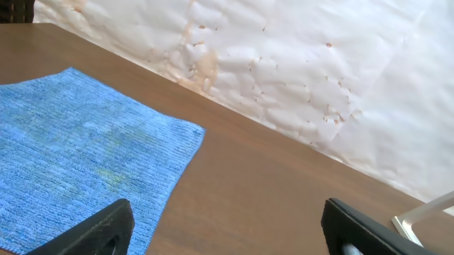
what depth is the blue cloth at (95, 151) at
[cm] Digits only. Answer: 31.4
Estimate the left/right move needed to align the gripper with the blue cloth at (95, 151). [cm] Digits only. Count right as positive. Answer: -18.7
